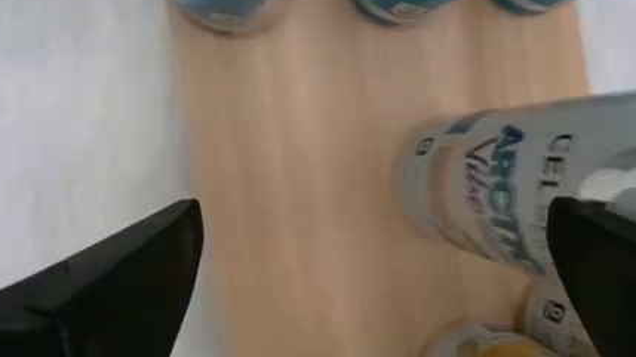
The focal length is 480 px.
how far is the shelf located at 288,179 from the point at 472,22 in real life About 113 mm, straight-line.
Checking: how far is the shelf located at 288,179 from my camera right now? It's roughly 205 mm from the lens.
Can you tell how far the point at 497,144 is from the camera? Around 144 mm.
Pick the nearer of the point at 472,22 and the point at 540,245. The closer one is the point at 540,245.
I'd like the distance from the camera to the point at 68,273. Roughly 73 mm.
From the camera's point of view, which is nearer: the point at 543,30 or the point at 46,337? The point at 46,337 is the nearer one.
